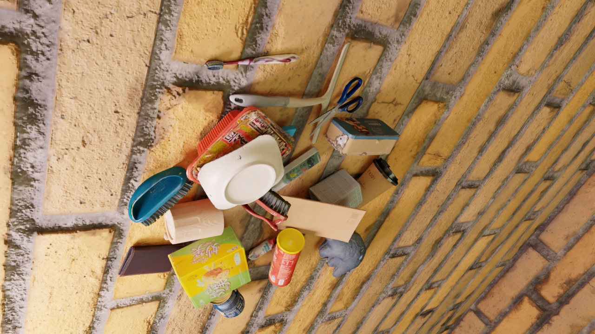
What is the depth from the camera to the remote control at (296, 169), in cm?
100.3
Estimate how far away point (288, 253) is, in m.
1.115
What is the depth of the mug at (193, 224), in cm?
91.3
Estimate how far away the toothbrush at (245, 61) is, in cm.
77.0
